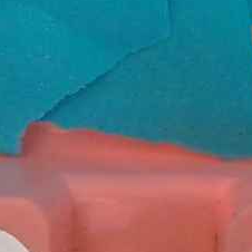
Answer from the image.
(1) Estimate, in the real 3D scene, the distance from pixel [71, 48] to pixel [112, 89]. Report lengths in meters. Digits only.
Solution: 0.011
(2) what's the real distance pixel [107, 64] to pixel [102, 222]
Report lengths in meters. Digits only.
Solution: 0.033
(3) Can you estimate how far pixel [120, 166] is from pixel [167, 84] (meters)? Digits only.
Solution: 0.018
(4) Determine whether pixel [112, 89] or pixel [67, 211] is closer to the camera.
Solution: pixel [67, 211]
